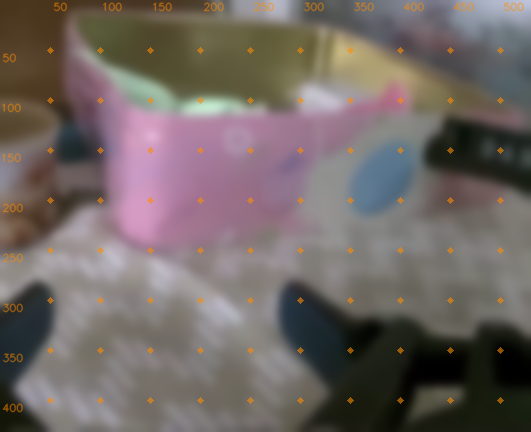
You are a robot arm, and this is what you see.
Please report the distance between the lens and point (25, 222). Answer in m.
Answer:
0.212m
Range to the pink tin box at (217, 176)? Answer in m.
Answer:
0.231m
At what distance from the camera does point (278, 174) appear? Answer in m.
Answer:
0.246m
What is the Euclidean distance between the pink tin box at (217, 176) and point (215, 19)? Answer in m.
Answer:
0.322m
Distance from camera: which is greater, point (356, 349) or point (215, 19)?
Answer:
point (215, 19)
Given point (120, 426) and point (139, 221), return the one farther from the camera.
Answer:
point (139, 221)
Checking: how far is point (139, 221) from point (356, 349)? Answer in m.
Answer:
0.149m
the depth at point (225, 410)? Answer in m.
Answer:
0.163m
